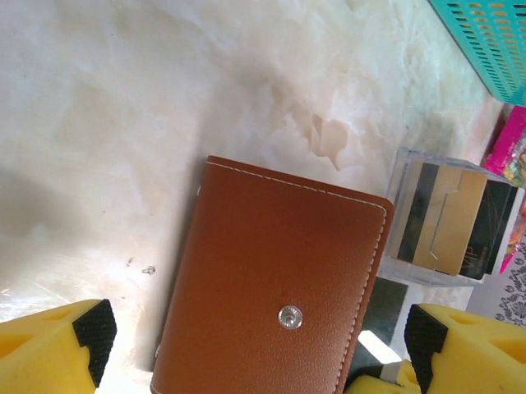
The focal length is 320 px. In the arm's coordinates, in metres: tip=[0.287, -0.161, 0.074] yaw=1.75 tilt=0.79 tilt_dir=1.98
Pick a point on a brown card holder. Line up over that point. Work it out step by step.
Brown card holder: pixel (278, 240)
Spot straight below the gripper: (157, 251)
Error right in the image ≈ 0.027 m
Error up in the image ≈ 0.010 m
Image right, in the arm's axes = (cos(yaw), sin(yaw)) = (cos(1.75), sin(1.75)) = (-0.178, 0.984)
Image up, in the arm's axes = (-sin(yaw), cos(yaw)) = (-0.984, -0.178)
Move = error right × image right + error up × image up = 0.027 × (-0.178, 0.984) + 0.010 × (-0.984, -0.178) = (-0.015, 0.025) m
New position = tip + move = (0.287, -0.161) + (-0.015, 0.025) = (0.272, -0.136) m
Length of the move = √((-0.015)² + 0.025²) = 0.029 m
Lined up already (within 0.02 m)? 0.029 ≥ 0.02, so no
